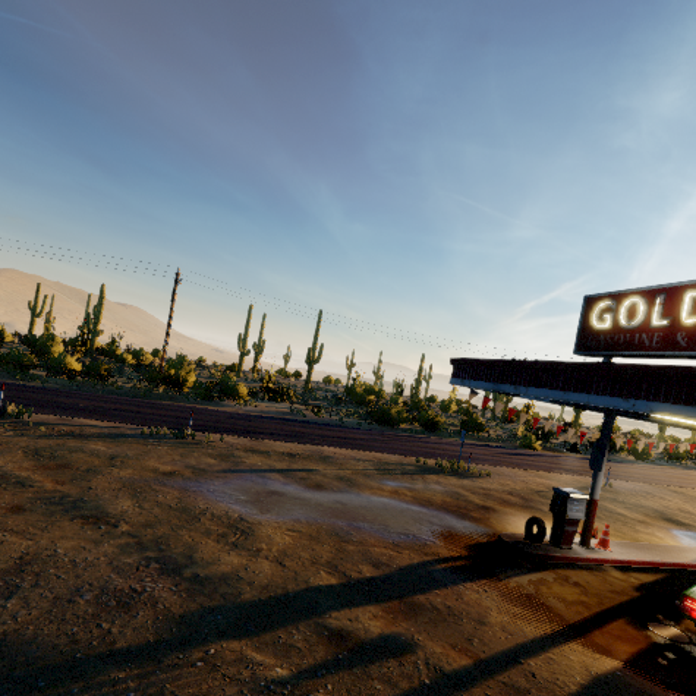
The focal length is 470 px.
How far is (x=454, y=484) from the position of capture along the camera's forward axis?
18.1 m

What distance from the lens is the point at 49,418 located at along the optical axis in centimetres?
1801

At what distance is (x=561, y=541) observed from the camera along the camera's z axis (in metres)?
11.8

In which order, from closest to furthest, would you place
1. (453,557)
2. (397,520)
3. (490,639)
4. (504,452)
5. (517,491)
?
(490,639) < (453,557) < (397,520) < (517,491) < (504,452)

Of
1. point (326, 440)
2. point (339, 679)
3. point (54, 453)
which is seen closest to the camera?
point (339, 679)

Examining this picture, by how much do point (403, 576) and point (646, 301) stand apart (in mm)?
8010

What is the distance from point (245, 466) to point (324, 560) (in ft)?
23.5

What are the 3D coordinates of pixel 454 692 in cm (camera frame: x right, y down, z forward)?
(137, 443, 557)

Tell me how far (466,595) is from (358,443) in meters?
15.4

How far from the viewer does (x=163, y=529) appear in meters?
9.47

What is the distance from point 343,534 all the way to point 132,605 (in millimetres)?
5236

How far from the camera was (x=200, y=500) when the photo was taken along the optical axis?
11.6 m

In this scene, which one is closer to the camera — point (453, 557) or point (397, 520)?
point (453, 557)

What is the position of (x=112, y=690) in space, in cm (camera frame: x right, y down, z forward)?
(-254, 371, 485)

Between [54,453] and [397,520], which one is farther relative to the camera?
[54,453]

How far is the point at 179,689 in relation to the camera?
5.00m

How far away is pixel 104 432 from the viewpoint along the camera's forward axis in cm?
1705

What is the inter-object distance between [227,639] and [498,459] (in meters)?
22.8

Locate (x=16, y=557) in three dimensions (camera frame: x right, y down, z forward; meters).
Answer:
(-5.29, 3.39, 7.49)

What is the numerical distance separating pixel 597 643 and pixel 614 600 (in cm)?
255

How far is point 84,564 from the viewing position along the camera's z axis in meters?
7.55

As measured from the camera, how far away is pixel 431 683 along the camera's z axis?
5.68m
